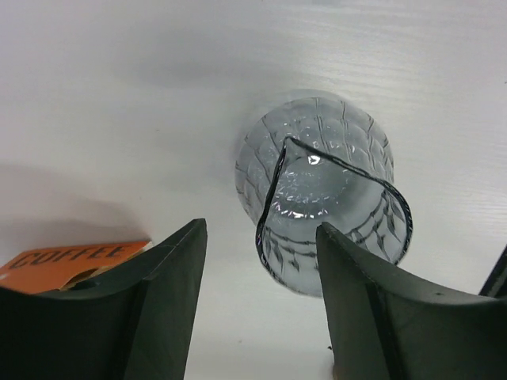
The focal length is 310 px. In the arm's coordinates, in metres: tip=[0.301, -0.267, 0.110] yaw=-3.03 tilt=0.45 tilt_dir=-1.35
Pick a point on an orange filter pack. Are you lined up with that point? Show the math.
Orange filter pack: at (63, 265)
Spot straight below the gripper: (266, 169)
Error right in the image: about -0.153 m
Error up in the image: about -0.068 m
Image right, in the arm's axes = (cos(yaw), sin(yaw)) = (cos(-3.03), sin(-3.03)) = (-0.994, -0.111)
Image up, in the arm's axes = (-sin(yaw), cos(yaw)) = (0.111, -0.994)
Move = error right * image right + error up * image up = -0.153 * (-0.994, -0.111) + (-0.068) * (0.111, -0.994) = (0.145, 0.085) m
Goal = tip + move = (0.301, -0.267) + (0.145, 0.085) = (0.446, -0.182) m
Length of the move = sqrt(0.145^2 + 0.085^2) = 0.168 m
Lined up (within 0.02 m)? 0.168 >= 0.02, so no
